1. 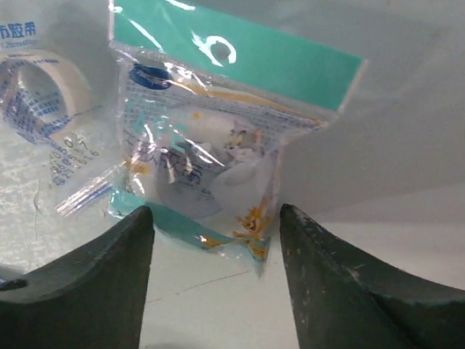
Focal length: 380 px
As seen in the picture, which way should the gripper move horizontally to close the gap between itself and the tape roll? Left
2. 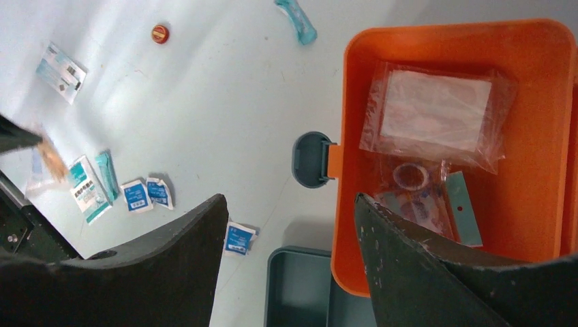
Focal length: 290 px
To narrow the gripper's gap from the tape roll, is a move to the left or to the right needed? Right
